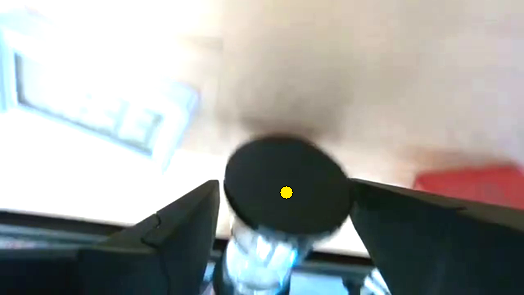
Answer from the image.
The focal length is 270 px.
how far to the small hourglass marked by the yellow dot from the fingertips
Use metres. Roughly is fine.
Around 0.02m
